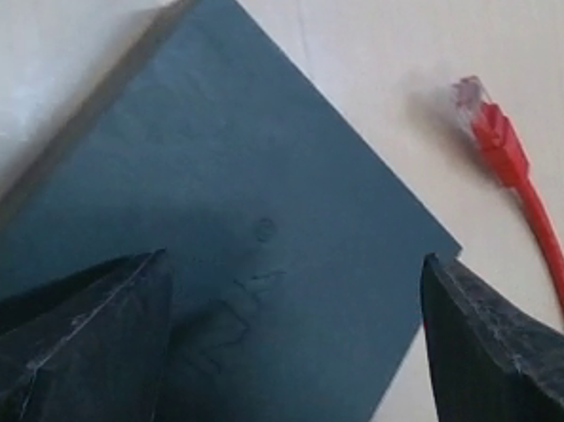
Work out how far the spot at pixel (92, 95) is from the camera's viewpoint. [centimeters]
Around 16.8 centimeters.
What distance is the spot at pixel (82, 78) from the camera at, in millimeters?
The depth is 169 millimeters.
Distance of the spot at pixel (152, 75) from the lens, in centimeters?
It's about 15.2 centimeters away.
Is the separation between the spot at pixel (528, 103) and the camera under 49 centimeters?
yes
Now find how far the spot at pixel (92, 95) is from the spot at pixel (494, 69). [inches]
I'd say 5.5 inches.
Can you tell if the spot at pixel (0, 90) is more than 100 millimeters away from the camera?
yes
